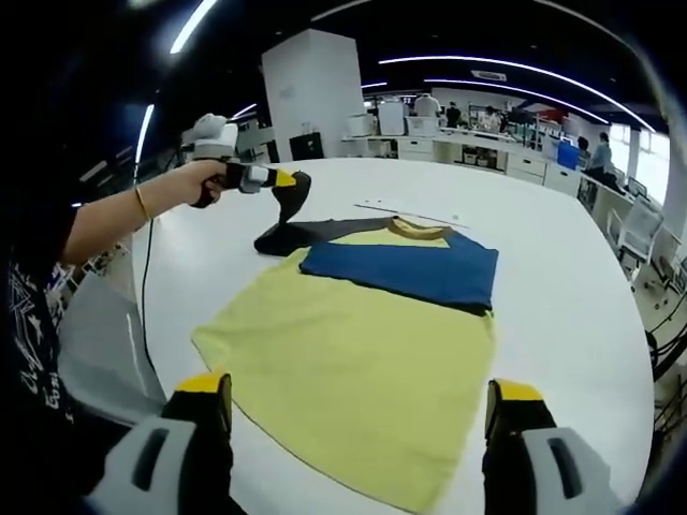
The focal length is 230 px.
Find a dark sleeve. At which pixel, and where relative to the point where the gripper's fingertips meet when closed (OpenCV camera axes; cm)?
(311, 231), offset (-10.3, -14.7, 33.7)

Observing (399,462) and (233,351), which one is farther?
(233,351)

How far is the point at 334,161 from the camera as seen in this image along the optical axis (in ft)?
3.727

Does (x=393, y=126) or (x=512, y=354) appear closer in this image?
(x=512, y=354)

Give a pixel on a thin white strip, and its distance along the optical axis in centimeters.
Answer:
(413, 211), 49.8 centimeters

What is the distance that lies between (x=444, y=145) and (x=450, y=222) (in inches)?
93.40

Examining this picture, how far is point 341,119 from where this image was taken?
8.140ft

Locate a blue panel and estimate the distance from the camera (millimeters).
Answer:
(403, 270), 328 millimeters

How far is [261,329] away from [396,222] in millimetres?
326

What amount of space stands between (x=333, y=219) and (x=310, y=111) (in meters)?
2.628

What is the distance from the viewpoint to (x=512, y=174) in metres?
1.579

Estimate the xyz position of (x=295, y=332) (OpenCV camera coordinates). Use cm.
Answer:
(-7.3, 7.0, 26.5)

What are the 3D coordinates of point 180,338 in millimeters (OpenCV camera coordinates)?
(-272, 99, 265)

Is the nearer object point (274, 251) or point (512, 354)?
point (512, 354)

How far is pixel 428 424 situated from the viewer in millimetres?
163

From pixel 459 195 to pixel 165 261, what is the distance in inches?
34.56

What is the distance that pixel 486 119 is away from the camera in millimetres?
3699

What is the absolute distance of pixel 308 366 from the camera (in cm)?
22.6

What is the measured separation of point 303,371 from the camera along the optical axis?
0.222 m

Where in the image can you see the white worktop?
(558,290)

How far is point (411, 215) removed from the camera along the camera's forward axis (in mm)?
486
